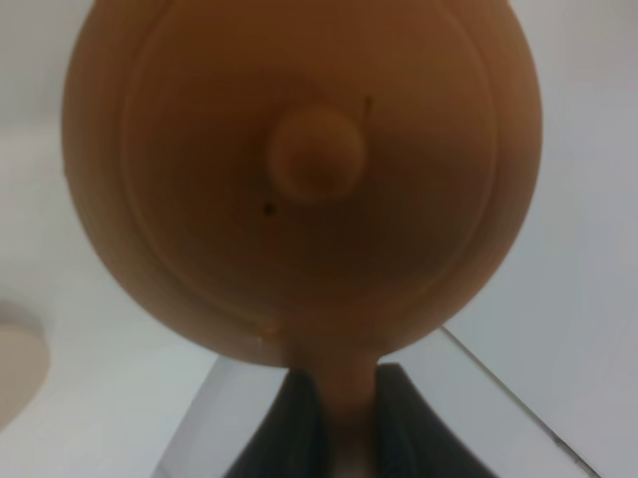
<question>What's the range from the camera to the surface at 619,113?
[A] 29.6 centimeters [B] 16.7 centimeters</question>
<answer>[A]</answer>
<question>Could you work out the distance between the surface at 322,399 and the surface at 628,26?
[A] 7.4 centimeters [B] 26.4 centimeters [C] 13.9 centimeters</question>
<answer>[B]</answer>
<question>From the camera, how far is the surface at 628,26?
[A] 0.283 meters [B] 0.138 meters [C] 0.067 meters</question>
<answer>[A]</answer>
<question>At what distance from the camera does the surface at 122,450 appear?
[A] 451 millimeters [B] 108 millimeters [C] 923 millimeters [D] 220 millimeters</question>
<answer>[A]</answer>
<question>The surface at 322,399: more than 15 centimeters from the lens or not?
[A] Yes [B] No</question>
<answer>[B]</answer>
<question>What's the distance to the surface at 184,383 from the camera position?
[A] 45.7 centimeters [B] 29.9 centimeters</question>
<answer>[A]</answer>
